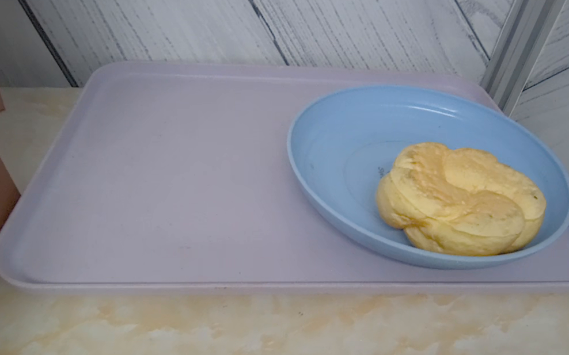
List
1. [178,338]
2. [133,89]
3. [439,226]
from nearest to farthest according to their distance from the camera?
[178,338] < [439,226] < [133,89]

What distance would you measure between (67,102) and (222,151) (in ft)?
0.505

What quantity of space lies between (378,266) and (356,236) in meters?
0.027

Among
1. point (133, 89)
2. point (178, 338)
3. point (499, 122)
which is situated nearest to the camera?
point (178, 338)

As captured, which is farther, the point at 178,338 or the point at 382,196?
the point at 382,196

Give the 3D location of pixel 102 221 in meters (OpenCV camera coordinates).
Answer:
(-0.113, 0.027, 0.239)

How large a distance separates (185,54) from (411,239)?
0.905 ft

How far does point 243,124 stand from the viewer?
334mm

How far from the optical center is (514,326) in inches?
8.19

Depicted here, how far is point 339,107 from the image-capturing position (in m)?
0.335

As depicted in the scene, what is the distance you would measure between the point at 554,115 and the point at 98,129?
0.414 metres

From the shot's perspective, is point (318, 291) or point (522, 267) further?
point (522, 267)

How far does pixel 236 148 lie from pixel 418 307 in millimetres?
173

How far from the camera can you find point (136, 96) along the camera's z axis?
0.355 meters

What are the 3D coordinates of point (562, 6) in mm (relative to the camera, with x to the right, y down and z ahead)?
(257, -142, 393)

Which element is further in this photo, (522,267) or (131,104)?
(131,104)

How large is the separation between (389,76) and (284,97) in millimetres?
113

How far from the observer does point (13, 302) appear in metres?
0.195

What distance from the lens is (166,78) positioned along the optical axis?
380 mm

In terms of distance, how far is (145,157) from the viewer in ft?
0.949

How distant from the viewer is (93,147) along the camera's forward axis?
0.299 metres

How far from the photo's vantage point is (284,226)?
0.248 meters

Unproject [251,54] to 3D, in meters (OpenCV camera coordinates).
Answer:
(-0.032, -0.106, 0.401)
